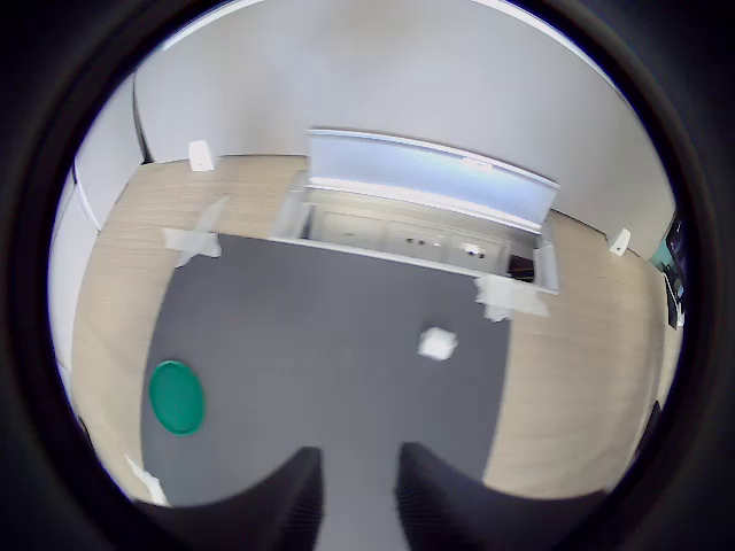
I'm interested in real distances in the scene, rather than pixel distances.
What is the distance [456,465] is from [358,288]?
0.673 feet

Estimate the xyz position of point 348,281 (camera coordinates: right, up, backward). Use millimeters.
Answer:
(-22, 3, -326)

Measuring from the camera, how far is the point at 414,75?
24.7cm

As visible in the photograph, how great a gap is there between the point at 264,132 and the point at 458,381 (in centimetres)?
36.8

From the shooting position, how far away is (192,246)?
1.128 feet

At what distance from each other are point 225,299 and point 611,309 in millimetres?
498

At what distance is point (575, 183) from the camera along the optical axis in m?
0.302

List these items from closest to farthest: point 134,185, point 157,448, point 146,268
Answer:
point 157,448
point 146,268
point 134,185

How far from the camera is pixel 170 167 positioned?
423mm

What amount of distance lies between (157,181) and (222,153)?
16.2 cm

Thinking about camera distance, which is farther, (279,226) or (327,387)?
(279,226)

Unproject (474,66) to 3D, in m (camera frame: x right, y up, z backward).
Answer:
(0.101, 0.213, -0.214)

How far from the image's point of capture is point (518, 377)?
11.17 inches

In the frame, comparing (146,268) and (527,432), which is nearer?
(527,432)

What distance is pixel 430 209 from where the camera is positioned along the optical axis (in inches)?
15.21

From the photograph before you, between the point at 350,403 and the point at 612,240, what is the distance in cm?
45.3

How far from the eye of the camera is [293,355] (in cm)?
29.1

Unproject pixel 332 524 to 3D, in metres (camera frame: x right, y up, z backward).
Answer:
(-0.037, -0.231, -0.212)

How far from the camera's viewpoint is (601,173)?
263 millimetres

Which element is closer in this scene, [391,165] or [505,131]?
[505,131]

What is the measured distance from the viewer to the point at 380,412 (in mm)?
270

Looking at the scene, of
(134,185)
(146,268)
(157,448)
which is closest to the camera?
(157,448)

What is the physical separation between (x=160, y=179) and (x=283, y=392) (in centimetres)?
43.6
